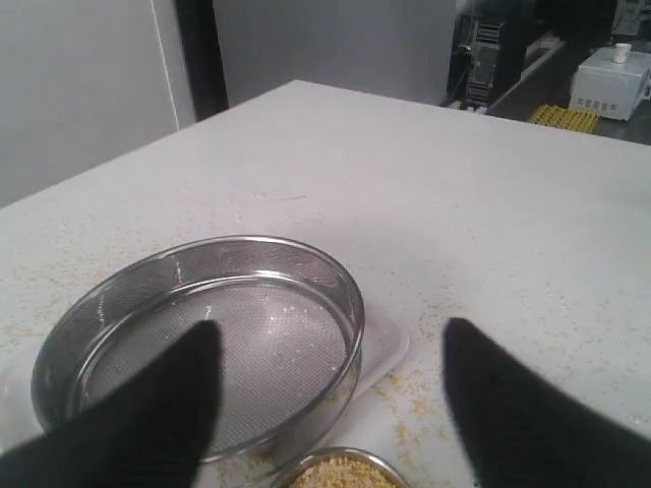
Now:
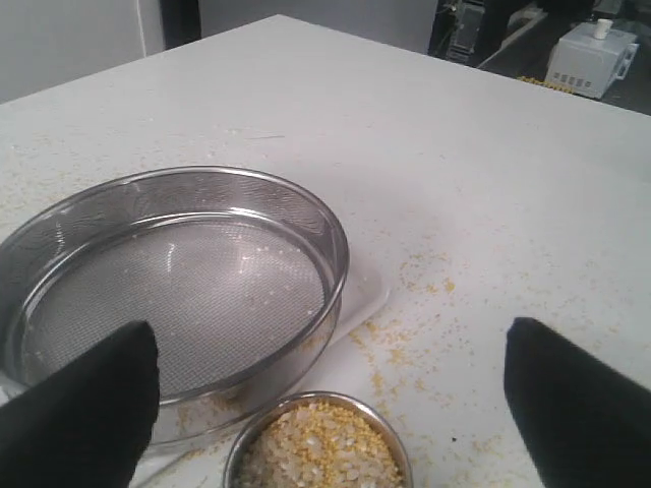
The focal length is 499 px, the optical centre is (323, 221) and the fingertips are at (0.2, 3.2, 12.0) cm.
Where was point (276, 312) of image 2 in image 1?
[302, 369]
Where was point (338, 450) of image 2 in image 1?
out of view
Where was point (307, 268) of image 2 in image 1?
[330, 325]
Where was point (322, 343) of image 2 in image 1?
[346, 397]
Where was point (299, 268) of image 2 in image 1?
[322, 326]
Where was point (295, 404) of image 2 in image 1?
[318, 459]
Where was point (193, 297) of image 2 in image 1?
[227, 358]
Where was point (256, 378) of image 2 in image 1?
[286, 434]
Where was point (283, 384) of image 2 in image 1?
[311, 438]
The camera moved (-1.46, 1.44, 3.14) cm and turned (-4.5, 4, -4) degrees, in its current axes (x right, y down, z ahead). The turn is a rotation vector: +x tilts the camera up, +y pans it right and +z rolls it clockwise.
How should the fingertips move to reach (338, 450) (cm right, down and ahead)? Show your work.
Match in image 1: out of view, so can't triangulate
Depth by eye ~ 19.5 cm
Right of the camera = (x - centre x) * depth / focal length = (338 - 323) * 19.5 / 499 = 0.6 cm
Down from the camera = (y - centre y) * depth / focal length = (450 - 221) * 19.5 / 499 = 8.9 cm
From the fingertips = (right, down, depth) - fingertips = (0.6, 8.9, 19.5) - (0.2, 3.2, 12.0) = (0.4, 5.7, 7.5) cm
Between the fingers? no
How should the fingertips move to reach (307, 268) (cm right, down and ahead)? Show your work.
Match in image 1: (330, 325)
Lens distortion: small
With the camera's turn undone = (330, 325) rotated by (4.5, -4, 4) degrees = (289, 284)
Parallax in x = 289 - 307 = -18 px
Pixels from centre = 289 - 323 = -34 px
Depth = (focal length * move right - pixels from centre * move ahead) / parallax = (499 * (-1.46) - (-34) * 3.14) / (-18) = (-728.54 - (-106.76)) / (-18) = -621.78 / (-18) = 34.5 cm
Right of the camera = (x - centre x) * depth / focal length = (307 - 323) * 34.5 / 499 = -1.1 cm
Down from the camera = (y - centre y) * depth / focal length = (268 - 221) * 34.5 / 499 = 3.2 cm
From the fingertips = (right, down, depth) - fingertips = (-1.1, 3.2, 34.5) - (0.2, 3.2, 12.0) = (-1.3, 0.0, 22.5) cm
Between the fingers? no
